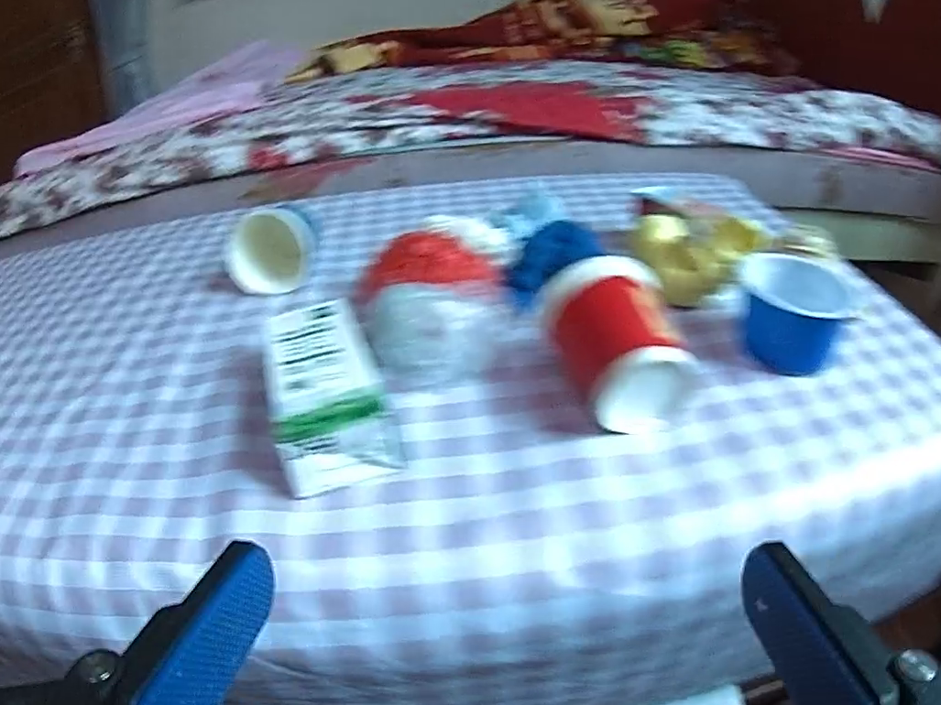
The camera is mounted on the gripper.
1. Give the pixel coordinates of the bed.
<611, 128>
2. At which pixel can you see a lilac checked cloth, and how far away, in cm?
<60, 420>, 30.0 centimeters
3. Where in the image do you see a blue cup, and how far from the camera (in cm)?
<792, 312>, 29.0 centimeters
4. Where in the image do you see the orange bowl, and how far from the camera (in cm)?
I can't tell, because I don't see any orange bowl.
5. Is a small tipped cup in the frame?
yes
